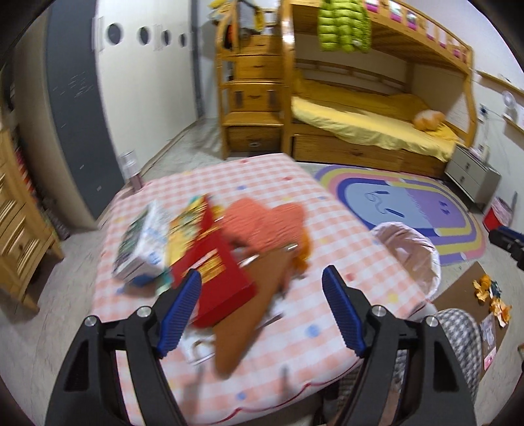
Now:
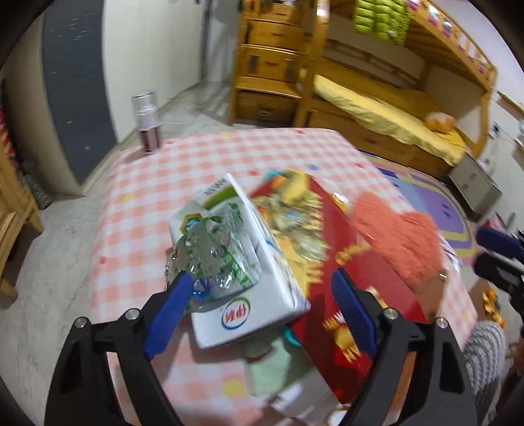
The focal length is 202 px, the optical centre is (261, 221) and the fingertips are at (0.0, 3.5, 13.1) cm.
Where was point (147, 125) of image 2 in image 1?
[132, 174]
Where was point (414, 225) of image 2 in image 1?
[276, 214]
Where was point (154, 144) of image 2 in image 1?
[138, 185]
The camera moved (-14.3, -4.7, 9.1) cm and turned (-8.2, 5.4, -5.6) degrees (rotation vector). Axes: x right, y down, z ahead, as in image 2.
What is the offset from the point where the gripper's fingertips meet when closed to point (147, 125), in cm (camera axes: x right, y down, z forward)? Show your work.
In image 1: (132, 174)
Lens distortion: too large to triangulate
Estimated depth: about 22.9 cm
Right of the camera: about -16.0 cm
Down from the camera: about -13.5 cm
Offset = (right, down, depth) - fingertips = (-16.0, -13.5, 22.9) - (0.0, 3.5, 13.1) = (-16.0, -17.0, 9.8) cm
Would the fingertips close on that exact spot? no
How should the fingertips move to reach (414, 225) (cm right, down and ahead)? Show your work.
In image 1: (276, 214)
Lens distortion: too large to triangulate
Estimated depth: about 14.8 cm
Right of the camera: about 14.3 cm
Down from the camera: about 0.4 cm
Offset = (right, down, depth) - fingertips = (14.3, 0.4, 14.8) - (0.0, 3.5, 13.1) = (14.3, -3.1, 1.7) cm
Would the fingertips close on that exact spot? no
